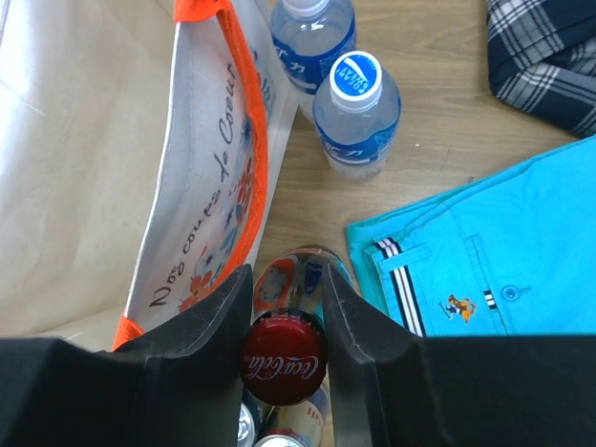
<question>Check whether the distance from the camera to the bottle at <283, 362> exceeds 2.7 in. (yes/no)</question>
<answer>yes</answer>
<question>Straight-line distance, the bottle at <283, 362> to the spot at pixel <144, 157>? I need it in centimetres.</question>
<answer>34.0 cm</answer>
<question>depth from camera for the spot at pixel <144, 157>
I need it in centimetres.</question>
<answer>38.6 cm</answer>
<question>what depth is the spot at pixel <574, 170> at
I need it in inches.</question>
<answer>13.7 in</answer>
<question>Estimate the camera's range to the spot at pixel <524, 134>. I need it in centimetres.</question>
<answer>38.9 cm</answer>
